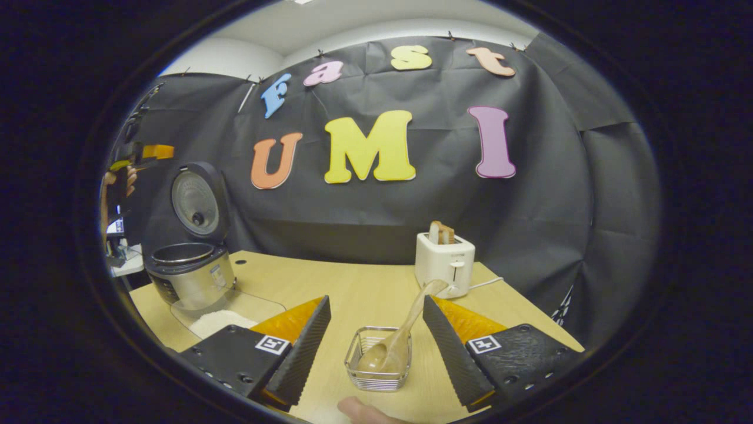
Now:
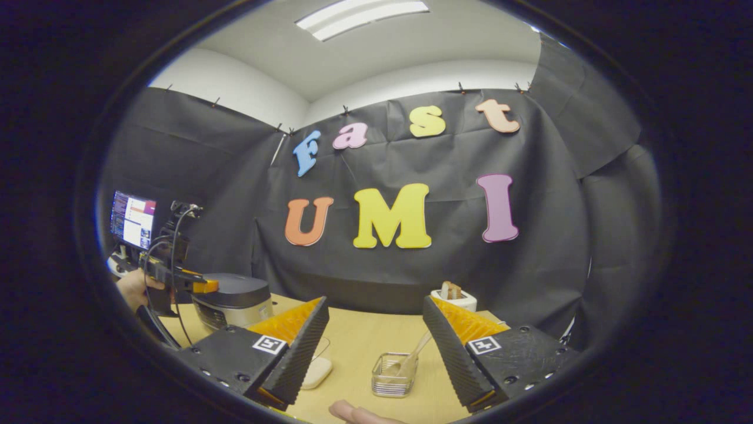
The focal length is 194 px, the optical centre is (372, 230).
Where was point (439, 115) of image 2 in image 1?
[424, 53]
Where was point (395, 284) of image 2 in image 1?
[374, 224]
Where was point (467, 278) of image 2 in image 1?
[460, 219]
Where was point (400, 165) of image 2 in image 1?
[379, 94]
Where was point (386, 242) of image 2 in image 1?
[362, 175]
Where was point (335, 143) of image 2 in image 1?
[306, 81]
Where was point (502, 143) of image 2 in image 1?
[496, 83]
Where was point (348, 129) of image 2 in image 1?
[321, 68]
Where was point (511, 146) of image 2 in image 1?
[506, 87]
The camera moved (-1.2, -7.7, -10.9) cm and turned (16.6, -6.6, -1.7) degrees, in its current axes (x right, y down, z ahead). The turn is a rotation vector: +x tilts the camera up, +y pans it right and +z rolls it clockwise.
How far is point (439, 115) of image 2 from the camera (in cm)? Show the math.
Match in image 1: (424, 53)
Lens distortion: too large to triangulate
Estimated depth ≈ 81.6 cm
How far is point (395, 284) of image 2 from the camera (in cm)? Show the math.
Match in image 1: (374, 224)
Lens distortion: too large to triangulate
Estimated depth ≈ 76.0 cm
